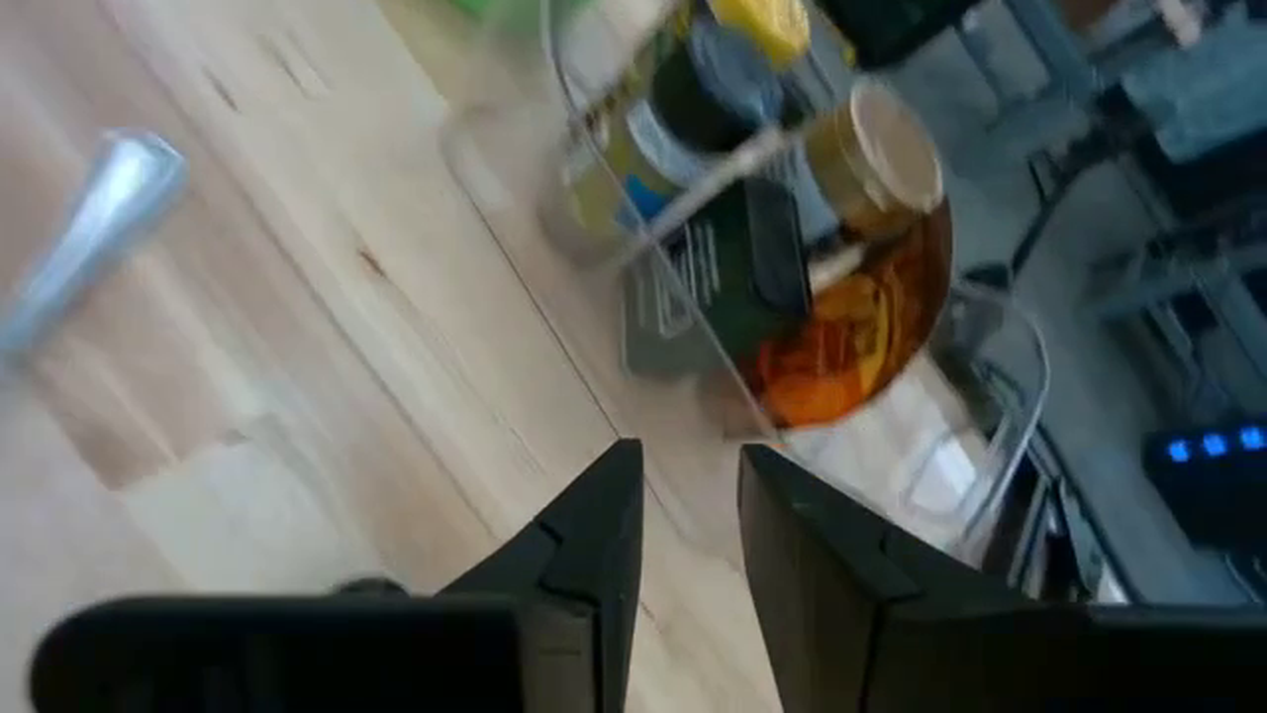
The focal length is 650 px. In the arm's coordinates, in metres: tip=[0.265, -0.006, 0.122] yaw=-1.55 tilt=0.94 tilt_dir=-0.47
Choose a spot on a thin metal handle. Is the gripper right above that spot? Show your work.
Thin metal handle: pixel (139, 175)
Where the gripper would land: (442, 564)
Error right in the picture ≈ -0.114 m
Error up in the picture ≈ 0.108 m
Picture right, in the arm's axes = (cos(yaw), sin(yaw)) = (cos(-1.55), sin(-1.55)) = (0.021, -1.000)
Picture up, in the arm's axes = (-sin(yaw), cos(yaw)) = (1.000, 0.021)
Move = error right * picture right + error up * picture up = -0.114 * (0.021, -1.000) + 0.108 * (1.000, 0.021) = (0.106, 0.116) m
Target = tip + move = (0.265, -0.006) + (0.106, 0.116) = (0.371, 0.110) m
Length of the move = sqrt(0.106^2 + 0.116^2) = 0.157 m
Lined up (within 0.02 m)? 0.157 >= 0.02, so no
